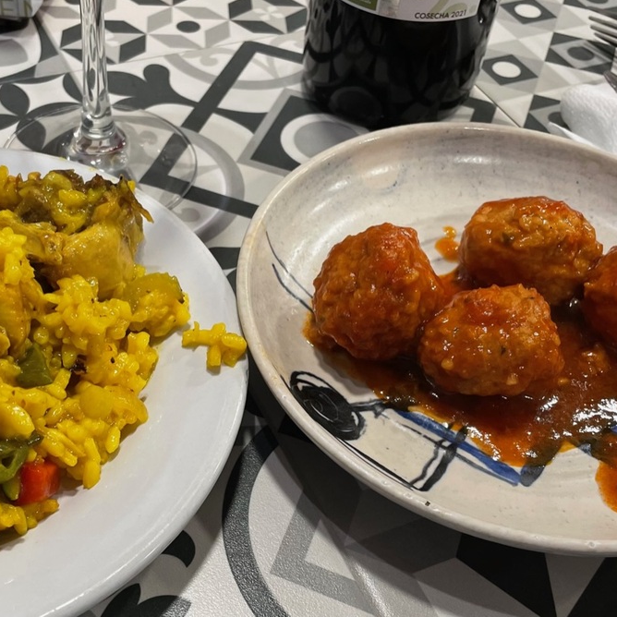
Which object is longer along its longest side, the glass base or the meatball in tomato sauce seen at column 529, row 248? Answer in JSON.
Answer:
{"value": "glass base"}
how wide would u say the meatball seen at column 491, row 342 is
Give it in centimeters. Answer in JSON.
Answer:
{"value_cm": 4.0}
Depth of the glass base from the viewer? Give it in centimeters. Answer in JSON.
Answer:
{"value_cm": 42.7}
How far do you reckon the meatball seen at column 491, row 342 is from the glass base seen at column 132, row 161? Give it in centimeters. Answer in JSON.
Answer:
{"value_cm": 16.3}
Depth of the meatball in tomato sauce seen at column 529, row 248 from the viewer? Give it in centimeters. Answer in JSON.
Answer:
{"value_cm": 34.9}
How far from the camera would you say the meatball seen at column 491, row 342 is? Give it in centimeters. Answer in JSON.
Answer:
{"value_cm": 32.2}
